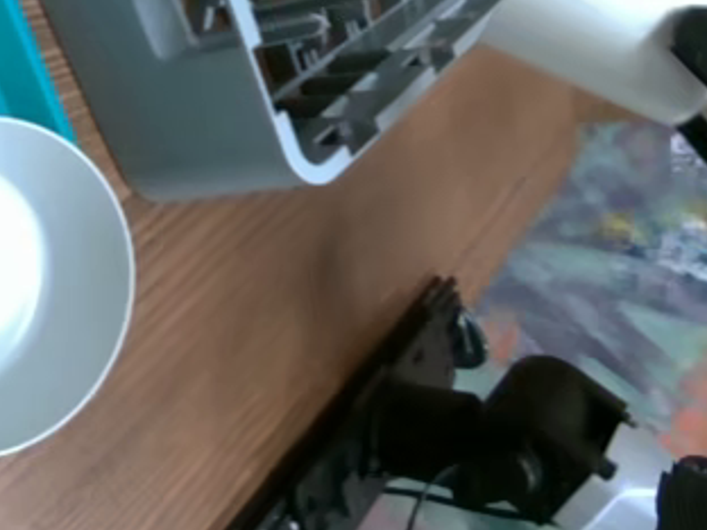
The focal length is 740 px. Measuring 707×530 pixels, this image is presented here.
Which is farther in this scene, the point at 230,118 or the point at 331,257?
the point at 331,257

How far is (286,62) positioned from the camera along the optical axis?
437 mm

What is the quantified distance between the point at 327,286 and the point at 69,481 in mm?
214

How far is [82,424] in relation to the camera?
34.3 centimetres

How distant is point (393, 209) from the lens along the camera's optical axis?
0.564m

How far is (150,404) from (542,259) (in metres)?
0.766

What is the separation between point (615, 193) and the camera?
941 mm

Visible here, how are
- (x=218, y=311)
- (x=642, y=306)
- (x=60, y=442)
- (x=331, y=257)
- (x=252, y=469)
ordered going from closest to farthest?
1. (x=60, y=442)
2. (x=218, y=311)
3. (x=252, y=469)
4. (x=331, y=257)
5. (x=642, y=306)

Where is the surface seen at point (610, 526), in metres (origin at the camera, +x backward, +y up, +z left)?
(-0.400, -0.137, -0.134)

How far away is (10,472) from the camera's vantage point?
0.313 m

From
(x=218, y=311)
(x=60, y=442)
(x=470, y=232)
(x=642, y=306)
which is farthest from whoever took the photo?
(x=642, y=306)

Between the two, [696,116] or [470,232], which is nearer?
[696,116]

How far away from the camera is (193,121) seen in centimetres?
31.4

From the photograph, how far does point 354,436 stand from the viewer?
1.570 feet

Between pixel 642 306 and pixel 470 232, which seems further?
pixel 642 306

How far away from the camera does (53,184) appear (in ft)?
0.946

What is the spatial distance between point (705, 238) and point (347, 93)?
0.676 metres

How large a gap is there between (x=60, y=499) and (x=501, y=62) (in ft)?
1.853

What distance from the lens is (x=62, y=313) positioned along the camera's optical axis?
307 mm

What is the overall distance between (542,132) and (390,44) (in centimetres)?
40.8

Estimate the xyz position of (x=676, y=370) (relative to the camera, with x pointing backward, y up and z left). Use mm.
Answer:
(-1041, -143, -441)

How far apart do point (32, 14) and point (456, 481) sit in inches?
13.14

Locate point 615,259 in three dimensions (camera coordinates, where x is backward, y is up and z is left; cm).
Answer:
(-98.9, 0.9, -34.3)
